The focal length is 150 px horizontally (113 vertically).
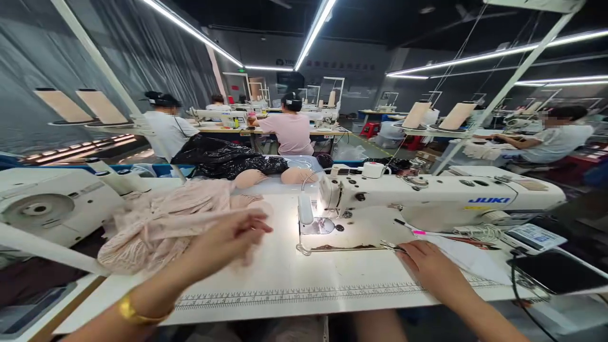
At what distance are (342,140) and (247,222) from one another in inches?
69.17

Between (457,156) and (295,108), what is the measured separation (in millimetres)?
2271

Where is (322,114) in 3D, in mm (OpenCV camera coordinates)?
(195, -768, 1497)

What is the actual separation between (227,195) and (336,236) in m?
0.36

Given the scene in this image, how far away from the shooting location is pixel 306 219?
0.28 m

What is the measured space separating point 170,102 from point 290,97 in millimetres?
914

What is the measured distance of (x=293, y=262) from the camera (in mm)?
328

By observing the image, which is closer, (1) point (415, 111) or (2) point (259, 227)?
(2) point (259, 227)

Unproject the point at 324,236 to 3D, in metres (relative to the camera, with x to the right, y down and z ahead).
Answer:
(0.056, 0.235, 0.397)

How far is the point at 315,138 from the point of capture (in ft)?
5.59

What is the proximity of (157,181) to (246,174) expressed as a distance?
0.32 meters

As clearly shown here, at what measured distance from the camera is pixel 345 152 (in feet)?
5.60

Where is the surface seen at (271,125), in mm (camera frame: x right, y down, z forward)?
(-270, -498, 1226)

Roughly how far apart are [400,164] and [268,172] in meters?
0.55

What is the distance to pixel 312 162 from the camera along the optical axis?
0.78 m

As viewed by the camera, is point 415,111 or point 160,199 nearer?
point 160,199

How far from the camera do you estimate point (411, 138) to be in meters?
2.99

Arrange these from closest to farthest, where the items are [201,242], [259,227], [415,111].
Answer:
[201,242]
[259,227]
[415,111]

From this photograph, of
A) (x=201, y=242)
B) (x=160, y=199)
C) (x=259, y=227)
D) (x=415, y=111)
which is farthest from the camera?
(x=415, y=111)

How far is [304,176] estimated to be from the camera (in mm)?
587

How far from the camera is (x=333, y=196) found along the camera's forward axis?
29.1 cm

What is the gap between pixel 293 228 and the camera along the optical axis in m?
0.41
